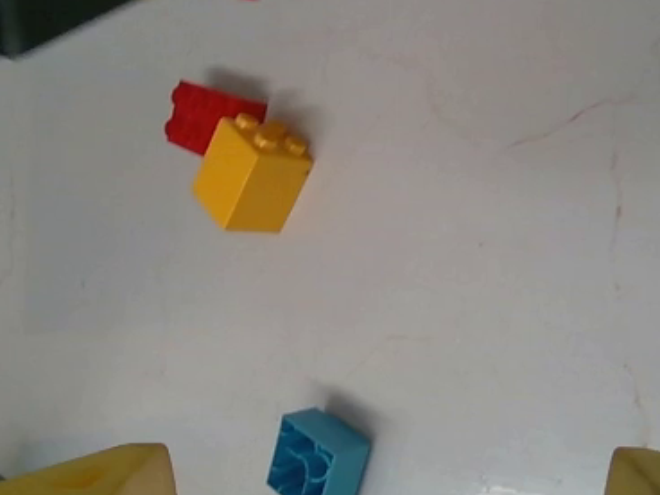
Would a line sliding down from the top of the photo reach the red lego located at <198, 106> before the blue lego located at <321, 452>?
=> yes
Does nudging the blue lego located at <321, 452> on its left side, as the camera sees it, move it closer or farther, relative to the red lego located at <198, 106>?
=> farther
Starting at the blue lego located at <321, 452> in the picture, which direction, right or left, leads horizontally to the red lego located at <198, 106>?
=> left
